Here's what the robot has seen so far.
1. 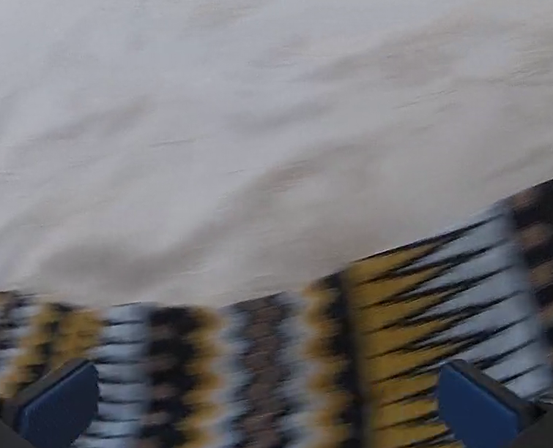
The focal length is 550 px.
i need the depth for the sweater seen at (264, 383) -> The sweater seen at (264, 383) sits 27.0 centimetres from the camera.
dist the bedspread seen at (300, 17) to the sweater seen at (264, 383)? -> Measured in 3D, the distance from the bedspread seen at (300, 17) to the sweater seen at (264, 383) is 32.1 centimetres.
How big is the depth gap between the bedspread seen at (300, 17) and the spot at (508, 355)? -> Along the depth axis, the bedspread seen at (300, 17) lies beyond the spot at (508, 355) by 25.6 centimetres.
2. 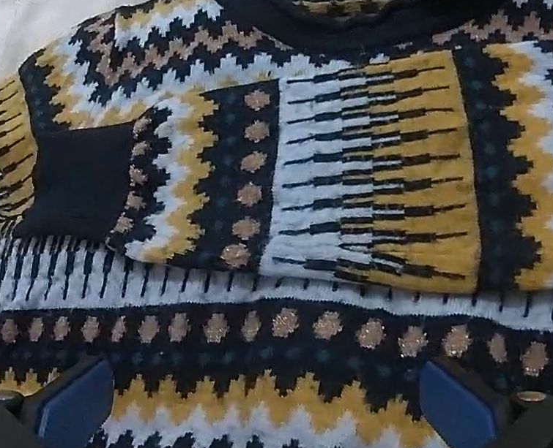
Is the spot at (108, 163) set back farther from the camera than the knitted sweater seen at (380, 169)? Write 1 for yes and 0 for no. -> 1
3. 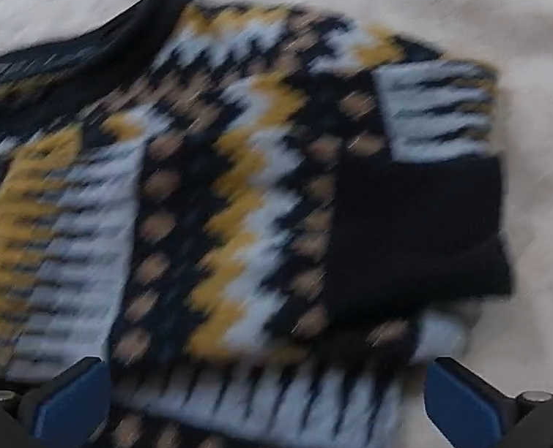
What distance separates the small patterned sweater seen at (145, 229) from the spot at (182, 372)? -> The actual distance between the small patterned sweater seen at (145, 229) and the spot at (182, 372) is close to 5.8 centimetres.
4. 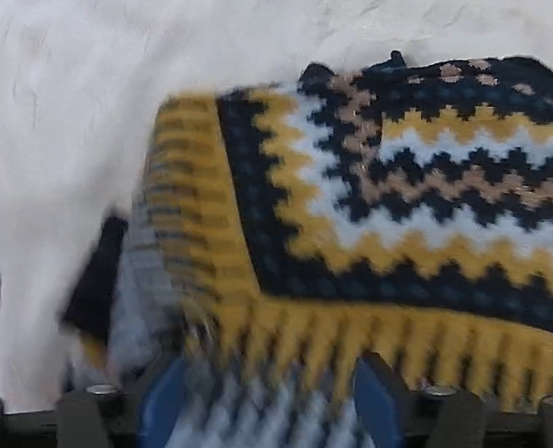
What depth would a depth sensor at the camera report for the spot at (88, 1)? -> The distance between the lens and the spot at (88, 1) is 41.8 centimetres.
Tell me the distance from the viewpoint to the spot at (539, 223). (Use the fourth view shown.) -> From where the picture was taken, the spot at (539, 223) is about 22.3 centimetres away.
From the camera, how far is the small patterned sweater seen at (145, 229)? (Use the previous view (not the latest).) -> The small patterned sweater seen at (145, 229) appears at a camera distance of 21.1 centimetres.
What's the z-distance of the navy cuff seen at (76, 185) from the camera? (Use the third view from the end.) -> The depth at the navy cuff seen at (76, 185) is 28.3 centimetres.
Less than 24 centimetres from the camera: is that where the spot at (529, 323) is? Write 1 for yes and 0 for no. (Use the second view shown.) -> 1
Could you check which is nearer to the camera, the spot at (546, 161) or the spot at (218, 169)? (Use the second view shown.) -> When the spot at (546, 161) and the spot at (218, 169) are compared by distance to the camera, the closer is the spot at (546, 161).
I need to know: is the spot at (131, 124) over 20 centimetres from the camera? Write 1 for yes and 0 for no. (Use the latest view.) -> 1
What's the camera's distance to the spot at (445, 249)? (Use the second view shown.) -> Seen from the camera, the spot at (445, 249) lies at a depth of 20.9 centimetres.
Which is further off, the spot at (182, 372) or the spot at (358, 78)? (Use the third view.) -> Depth comparison of the spot at (182, 372) and the spot at (358, 78): the farther is the spot at (358, 78).
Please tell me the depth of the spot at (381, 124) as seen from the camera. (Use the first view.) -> The spot at (381, 124) lies at roughly 30.6 centimetres from the camera.
